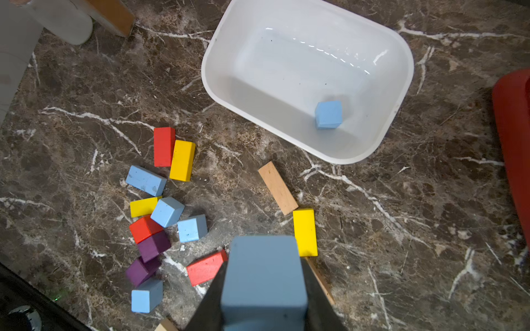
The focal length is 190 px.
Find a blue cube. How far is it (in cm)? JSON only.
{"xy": [168, 210], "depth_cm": 27.7}
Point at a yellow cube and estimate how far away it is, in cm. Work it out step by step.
Pixel: (302, 215)
Opposite edges: (294, 233), (315, 231)
Size in pixels = sqrt((315 - 294)^2 + (233 - 231)^2) = 21 px
Actual size ≈ 2.9 cm
Depth = focal length * actual size / size in pixels = 190 * 2.9 / 21 = 26.2 cm
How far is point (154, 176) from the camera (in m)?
0.30
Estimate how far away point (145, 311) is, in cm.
27.3
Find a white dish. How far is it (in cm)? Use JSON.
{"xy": [293, 54], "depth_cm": 29.3}
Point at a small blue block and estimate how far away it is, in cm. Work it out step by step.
Pixel: (146, 181)
Opposite edges: (128, 173), (163, 188)
Size in pixels = sqrt((163 - 128)^2 + (188 - 173)^2) = 38 px
Actual size ≈ 6.4 cm
Depth = focal length * actual size / size in pixels = 190 * 6.4 / 38 = 32.0 cm
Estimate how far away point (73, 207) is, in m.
0.33
